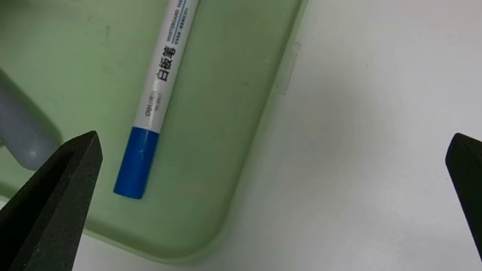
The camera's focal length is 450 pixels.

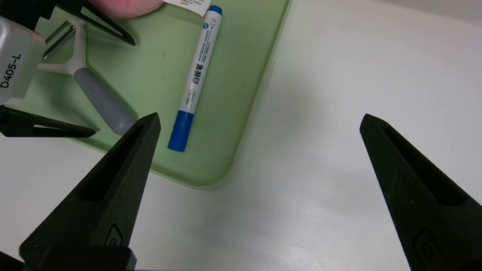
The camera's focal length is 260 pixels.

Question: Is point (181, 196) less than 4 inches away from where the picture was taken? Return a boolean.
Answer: false

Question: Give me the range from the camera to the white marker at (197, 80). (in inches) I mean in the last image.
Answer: The estimated depth of the white marker at (197, 80) from the camera is 10 inches.

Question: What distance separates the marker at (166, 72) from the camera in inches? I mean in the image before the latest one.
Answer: The z-distance from the camera to the marker at (166, 72) is 10 inches.

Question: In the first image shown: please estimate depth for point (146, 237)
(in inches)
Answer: The estimated depth of point (146, 237) from the camera is 10 inches.

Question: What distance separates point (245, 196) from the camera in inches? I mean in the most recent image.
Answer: Point (245, 196) sits 10 inches from the camera.

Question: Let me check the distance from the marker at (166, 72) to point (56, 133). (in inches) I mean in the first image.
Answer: The Euclidean distance from the marker at (166, 72) to point (56, 133) measures 3 inches.

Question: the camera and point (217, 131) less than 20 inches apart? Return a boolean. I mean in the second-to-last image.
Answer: true

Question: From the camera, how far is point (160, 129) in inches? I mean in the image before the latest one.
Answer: The distance between the lens and point (160, 129) is 10 inches.

